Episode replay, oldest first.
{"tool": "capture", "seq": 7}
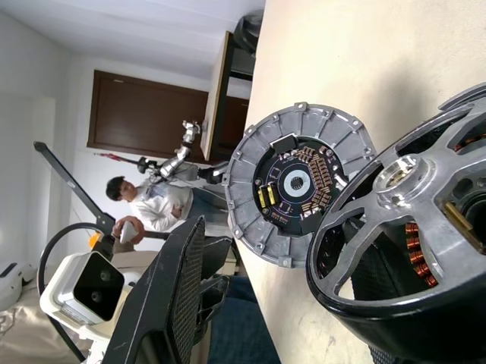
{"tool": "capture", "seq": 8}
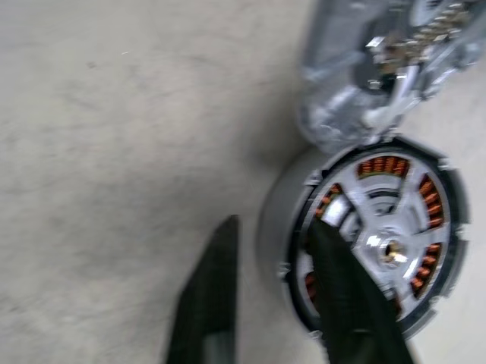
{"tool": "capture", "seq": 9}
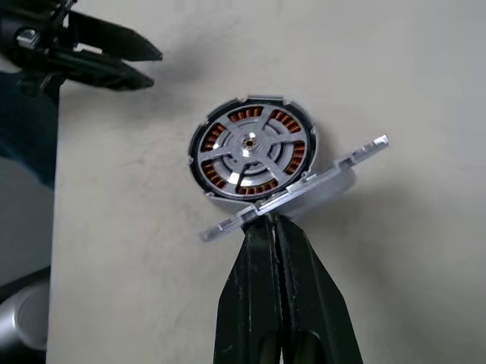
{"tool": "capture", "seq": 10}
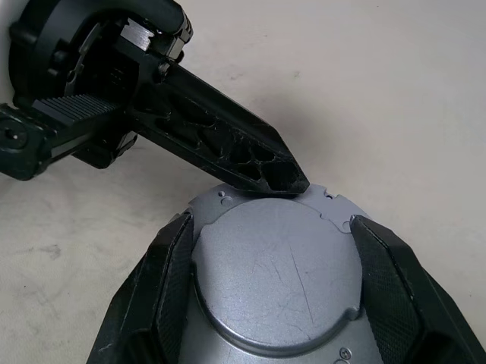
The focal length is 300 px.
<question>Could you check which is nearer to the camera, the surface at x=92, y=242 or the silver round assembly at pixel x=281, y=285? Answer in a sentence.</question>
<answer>The nearer to the camera, of the surface at x=92, y=242 and the silver round assembly at pixel x=281, y=285, is the silver round assembly at pixel x=281, y=285.</answer>
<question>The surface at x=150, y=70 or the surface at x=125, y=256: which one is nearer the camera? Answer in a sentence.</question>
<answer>Comparing the surface at x=150, y=70 and the surface at x=125, y=256, the smaller distance from the camera belongs to the surface at x=150, y=70.</answer>
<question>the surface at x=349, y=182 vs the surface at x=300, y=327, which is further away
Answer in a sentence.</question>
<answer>In this photo, of the surface at x=349, y=182 and the surface at x=300, y=327, the more distant one is the surface at x=349, y=182.</answer>
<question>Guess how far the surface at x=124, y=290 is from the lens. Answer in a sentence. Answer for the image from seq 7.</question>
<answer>The camera is separated from the surface at x=124, y=290 by 24.4 cm.</answer>
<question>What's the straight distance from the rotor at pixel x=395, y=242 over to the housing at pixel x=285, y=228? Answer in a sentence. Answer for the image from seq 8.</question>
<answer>The rotor at pixel x=395, y=242 and the housing at pixel x=285, y=228 are 4.5 cm apart.</answer>
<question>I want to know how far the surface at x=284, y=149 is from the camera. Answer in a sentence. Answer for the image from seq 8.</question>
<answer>The camera's distance to the surface at x=284, y=149 comes out to 12.1 cm.</answer>
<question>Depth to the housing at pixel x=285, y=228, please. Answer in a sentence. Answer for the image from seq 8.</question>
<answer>Seen from the camera, the housing at pixel x=285, y=228 lies at a depth of 10.5 cm.</answer>
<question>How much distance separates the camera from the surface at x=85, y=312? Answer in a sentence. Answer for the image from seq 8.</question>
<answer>The range from the camera to the surface at x=85, y=312 is 10.1 cm.</answer>
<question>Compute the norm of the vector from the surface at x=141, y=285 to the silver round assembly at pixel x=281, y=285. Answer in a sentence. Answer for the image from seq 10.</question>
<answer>Measured in 3D, the distance from the surface at x=141, y=285 to the silver round assembly at pixel x=281, y=285 is 4.1 cm.</answer>
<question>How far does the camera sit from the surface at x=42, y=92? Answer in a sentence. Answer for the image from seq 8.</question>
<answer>The z-distance from the camera to the surface at x=42, y=92 is 8.9 cm.</answer>
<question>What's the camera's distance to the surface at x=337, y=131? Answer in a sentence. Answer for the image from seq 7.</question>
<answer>From where the picture was taken, the surface at x=337, y=131 is about 14.7 cm away.</answer>
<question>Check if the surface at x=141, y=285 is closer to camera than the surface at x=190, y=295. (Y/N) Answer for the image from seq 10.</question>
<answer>Y.</answer>
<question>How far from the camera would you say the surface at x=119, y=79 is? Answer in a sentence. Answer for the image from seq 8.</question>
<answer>The distance between the lens and the surface at x=119, y=79 is 9.5 cm.</answer>
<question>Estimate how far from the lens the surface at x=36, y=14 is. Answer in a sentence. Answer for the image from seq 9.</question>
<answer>The picture puts the surface at x=36, y=14 at a depth of 20.5 cm.</answer>
